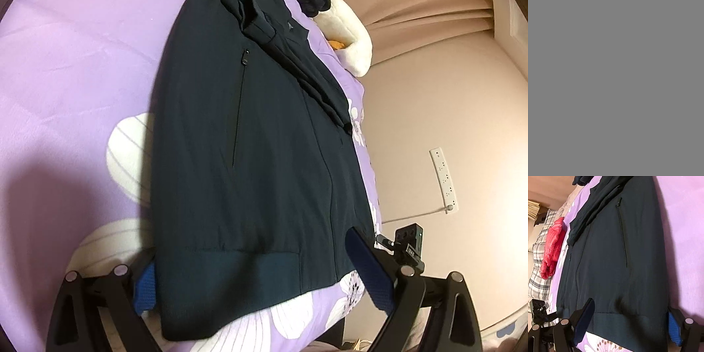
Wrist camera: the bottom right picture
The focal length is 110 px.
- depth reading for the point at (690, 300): 8 centimeters
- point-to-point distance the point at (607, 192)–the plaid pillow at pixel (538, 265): 117 centimeters
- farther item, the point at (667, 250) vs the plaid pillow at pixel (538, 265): the plaid pillow at pixel (538, 265)
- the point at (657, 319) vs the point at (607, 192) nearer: the point at (657, 319)
